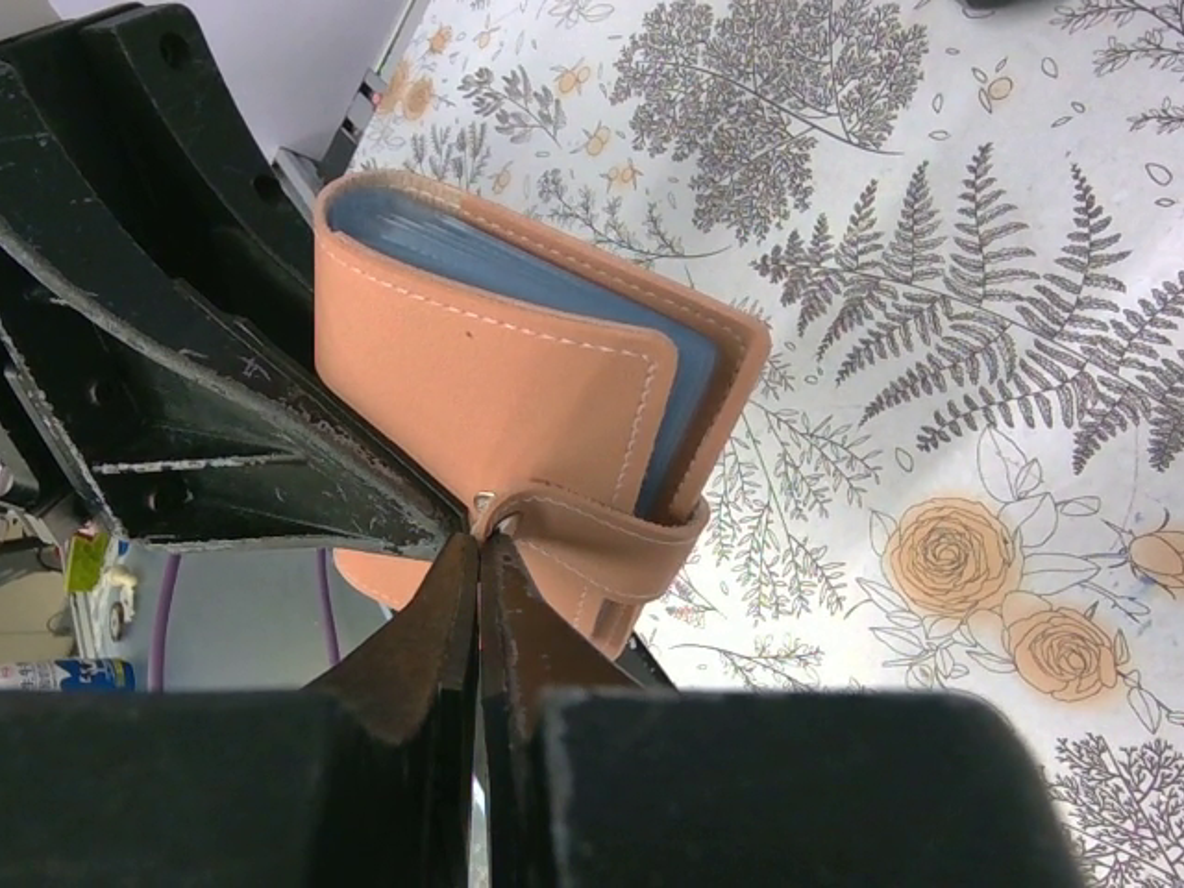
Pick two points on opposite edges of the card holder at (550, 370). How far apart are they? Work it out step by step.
True size ≈ 7.5 cm
Edges: (316, 325), (699, 492)
Apparent size = √((699 - 316)² + (492 - 325)²) = 418 px
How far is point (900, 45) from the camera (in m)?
0.295
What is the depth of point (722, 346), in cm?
12.8
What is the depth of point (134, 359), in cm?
16.6
